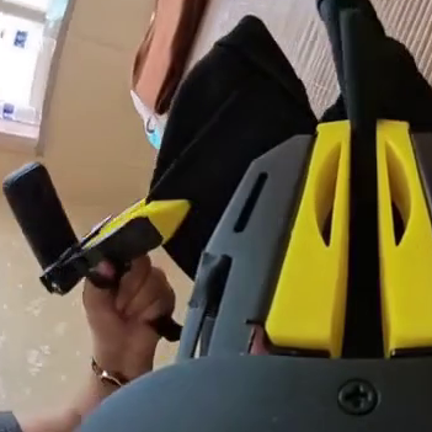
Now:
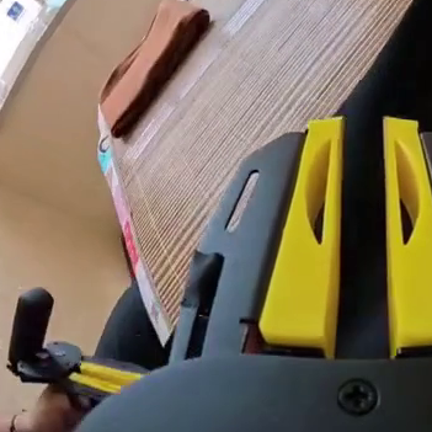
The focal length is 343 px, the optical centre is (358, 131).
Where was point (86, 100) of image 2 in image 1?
[118, 92]
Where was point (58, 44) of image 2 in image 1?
[73, 53]
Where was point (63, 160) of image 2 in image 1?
[114, 155]
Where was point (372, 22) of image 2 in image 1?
out of view
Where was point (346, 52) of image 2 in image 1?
out of view
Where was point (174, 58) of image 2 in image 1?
[190, 23]
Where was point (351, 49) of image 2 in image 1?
out of view
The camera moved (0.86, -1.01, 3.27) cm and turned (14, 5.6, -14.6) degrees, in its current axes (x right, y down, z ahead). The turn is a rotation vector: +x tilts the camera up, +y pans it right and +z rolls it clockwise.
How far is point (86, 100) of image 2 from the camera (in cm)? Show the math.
Same point in image 1: (118, 92)
Lens distortion: too large to triangulate
Depth by eye ≈ 116.9 cm
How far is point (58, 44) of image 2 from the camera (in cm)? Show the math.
Same point in image 1: (73, 53)
Lens distortion: too large to triangulate
Depth by eye ≈ 102.3 cm
